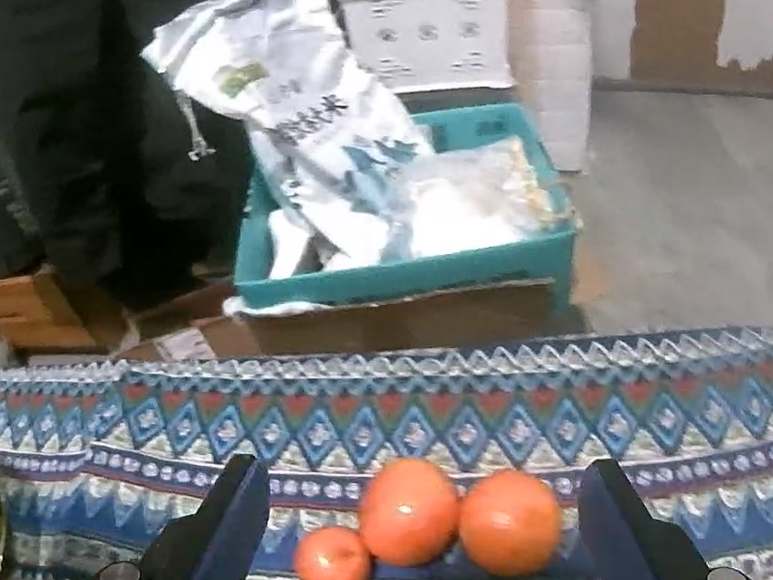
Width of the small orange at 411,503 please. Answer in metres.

Just about 0.059 m.

